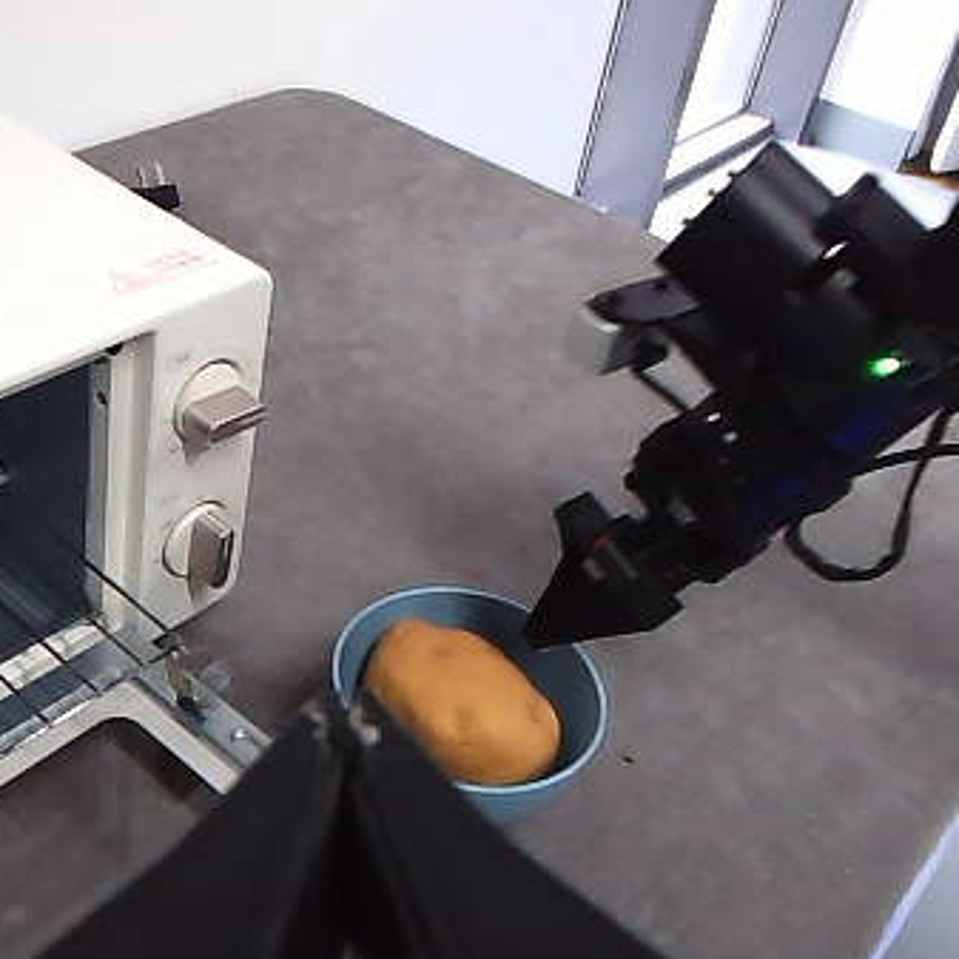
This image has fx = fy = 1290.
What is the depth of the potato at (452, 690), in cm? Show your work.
Actual size ≈ 8.9 cm
Endpoints: (390, 628), (537, 775)
Size in pixels = √((537 - 390)² + (775 - 628)²) = 208 px
Distance from the camera = focal length · actual size / size in pixels = 1290 · 8.9 / 208 = 55.2 cm
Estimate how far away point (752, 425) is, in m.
0.499
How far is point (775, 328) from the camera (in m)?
0.475
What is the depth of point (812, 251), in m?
0.464
